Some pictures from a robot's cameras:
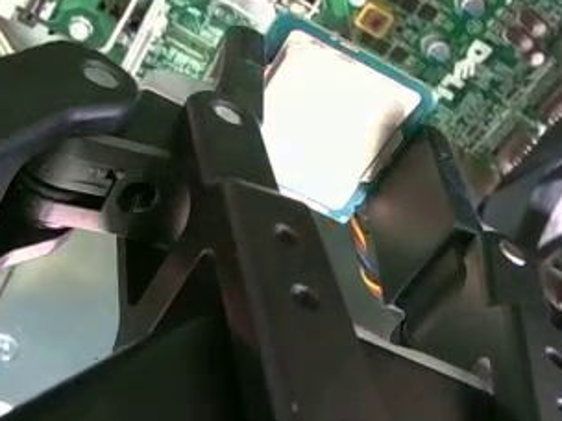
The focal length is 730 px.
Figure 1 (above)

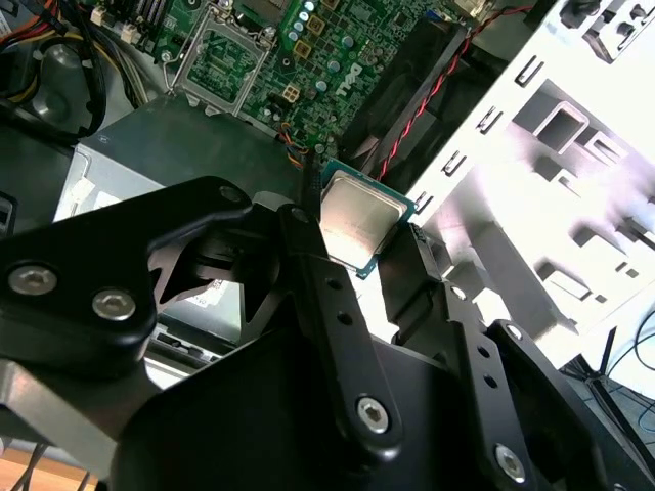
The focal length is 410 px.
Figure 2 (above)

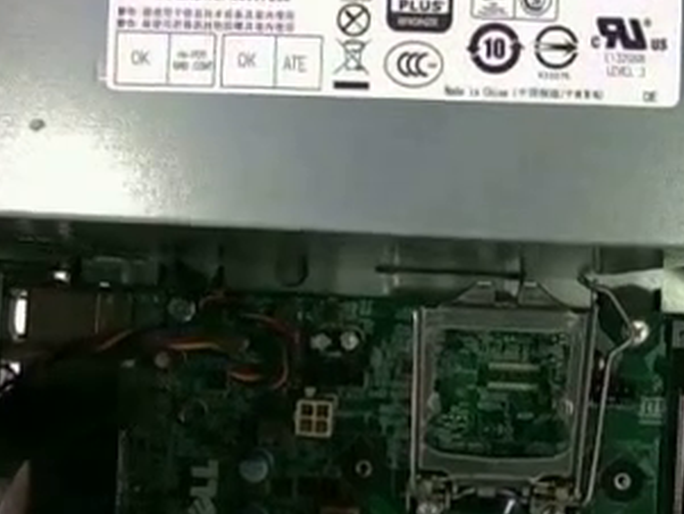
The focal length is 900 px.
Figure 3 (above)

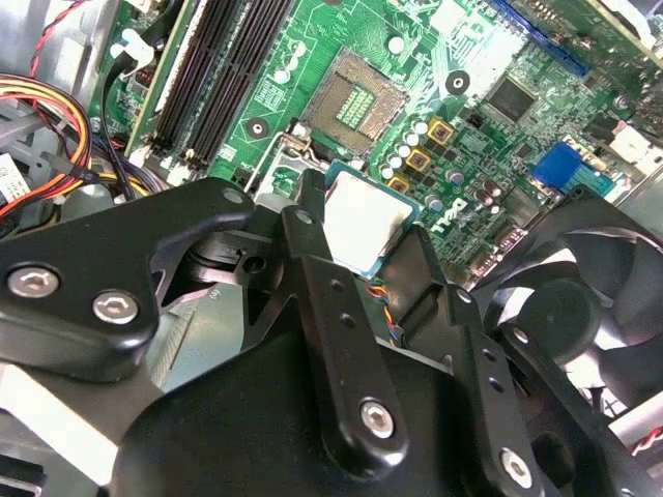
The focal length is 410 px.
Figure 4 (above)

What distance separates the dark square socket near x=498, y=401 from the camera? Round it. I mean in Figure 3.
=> 26 cm from the camera.
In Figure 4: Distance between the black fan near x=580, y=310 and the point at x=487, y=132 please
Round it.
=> Close to 11 cm.
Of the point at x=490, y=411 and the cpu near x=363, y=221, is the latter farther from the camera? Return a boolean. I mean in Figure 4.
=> True
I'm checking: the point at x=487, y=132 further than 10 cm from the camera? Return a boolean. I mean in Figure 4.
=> True
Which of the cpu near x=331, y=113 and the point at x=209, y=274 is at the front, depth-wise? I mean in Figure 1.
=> I'd say the point at x=209, y=274.
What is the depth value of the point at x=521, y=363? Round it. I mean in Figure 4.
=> Depth: 11 cm.
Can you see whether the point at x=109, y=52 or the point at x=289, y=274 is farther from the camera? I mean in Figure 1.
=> The more distant is the point at x=109, y=52.
